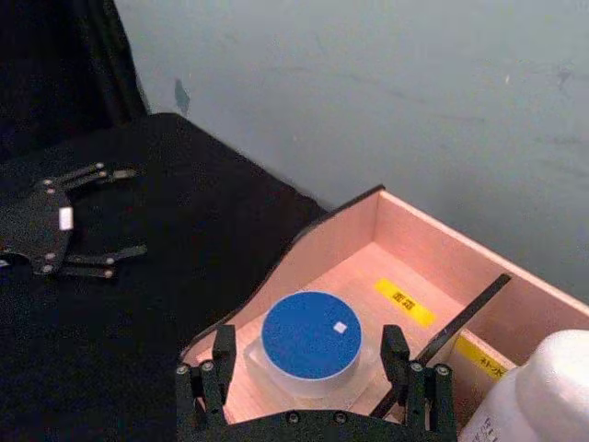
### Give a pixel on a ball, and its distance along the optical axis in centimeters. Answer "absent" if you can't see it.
absent

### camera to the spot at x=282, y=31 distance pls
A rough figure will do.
The camera is 40 centimetres from the spot at x=282, y=31.

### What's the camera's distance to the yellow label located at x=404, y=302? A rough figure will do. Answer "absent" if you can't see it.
The yellow label located at x=404, y=302 sits about 27 centimetres away.

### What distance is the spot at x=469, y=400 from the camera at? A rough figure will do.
Around 22 centimetres.

